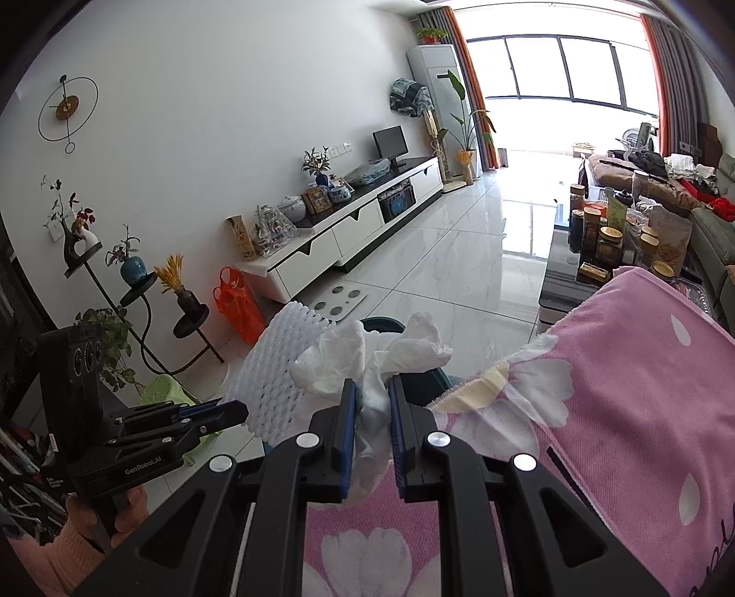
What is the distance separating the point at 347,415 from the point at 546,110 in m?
4.973

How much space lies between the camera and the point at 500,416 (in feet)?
0.540

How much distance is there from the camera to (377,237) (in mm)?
1973

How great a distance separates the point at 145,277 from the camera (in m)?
0.982

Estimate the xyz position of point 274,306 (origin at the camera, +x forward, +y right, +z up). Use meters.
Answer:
(1.659, -0.588, 0.068)

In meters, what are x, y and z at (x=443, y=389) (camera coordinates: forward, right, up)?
(0.265, 0.072, -0.070)

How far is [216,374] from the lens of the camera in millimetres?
1384

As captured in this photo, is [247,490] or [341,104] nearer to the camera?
[247,490]

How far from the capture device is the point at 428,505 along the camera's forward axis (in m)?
0.137

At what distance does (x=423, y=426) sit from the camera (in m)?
0.085

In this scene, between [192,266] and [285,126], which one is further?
[285,126]

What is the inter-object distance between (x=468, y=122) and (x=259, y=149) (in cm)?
228.7

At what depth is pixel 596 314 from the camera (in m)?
0.193

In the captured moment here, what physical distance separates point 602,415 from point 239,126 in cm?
193.9

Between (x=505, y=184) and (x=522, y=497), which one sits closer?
(x=522, y=497)

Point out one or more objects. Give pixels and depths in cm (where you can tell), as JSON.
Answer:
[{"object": "foam sleeve", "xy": [280, 368], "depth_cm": 20.2}, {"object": "pink flowered cloth", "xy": [643, 391]}, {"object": "crumpled white tissue", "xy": [368, 354], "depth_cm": 12.7}]

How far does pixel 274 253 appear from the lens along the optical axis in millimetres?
1485

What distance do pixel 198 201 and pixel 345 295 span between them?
3.381 ft
